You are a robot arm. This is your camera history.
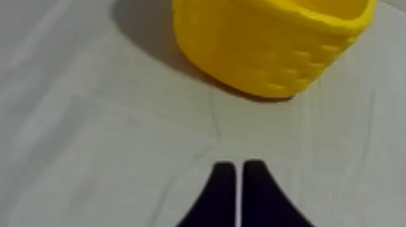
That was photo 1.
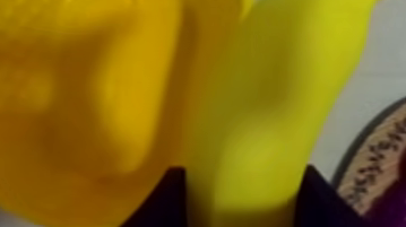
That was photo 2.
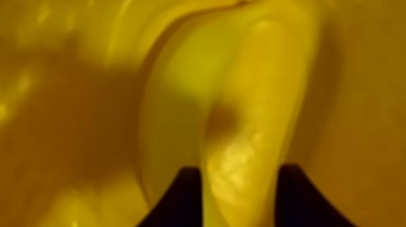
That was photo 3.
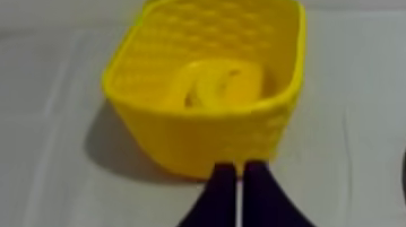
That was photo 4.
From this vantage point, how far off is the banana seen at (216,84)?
Its depth is about 0.556 m.
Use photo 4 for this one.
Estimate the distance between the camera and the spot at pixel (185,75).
0.569 m from the camera.
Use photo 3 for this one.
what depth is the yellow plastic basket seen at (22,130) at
Roughly 0.188 m from the viewpoint.
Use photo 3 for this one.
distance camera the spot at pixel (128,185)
Somewhere near 0.239 m.
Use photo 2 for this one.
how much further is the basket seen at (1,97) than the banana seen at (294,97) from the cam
By about 0.218 m.
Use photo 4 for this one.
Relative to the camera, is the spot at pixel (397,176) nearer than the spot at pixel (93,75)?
yes
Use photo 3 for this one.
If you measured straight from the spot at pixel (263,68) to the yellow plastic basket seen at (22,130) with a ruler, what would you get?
0.127 m
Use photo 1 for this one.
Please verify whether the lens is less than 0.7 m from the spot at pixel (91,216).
yes
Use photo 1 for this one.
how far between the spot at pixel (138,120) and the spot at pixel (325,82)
About 0.222 m apart.
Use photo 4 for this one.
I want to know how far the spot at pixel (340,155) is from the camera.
Looks like 0.467 m.
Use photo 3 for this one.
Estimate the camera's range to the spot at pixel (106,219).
The camera is 0.238 m from the spot at pixel (106,219).
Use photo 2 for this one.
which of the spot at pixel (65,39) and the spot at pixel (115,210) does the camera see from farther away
The spot at pixel (65,39), I'd say.
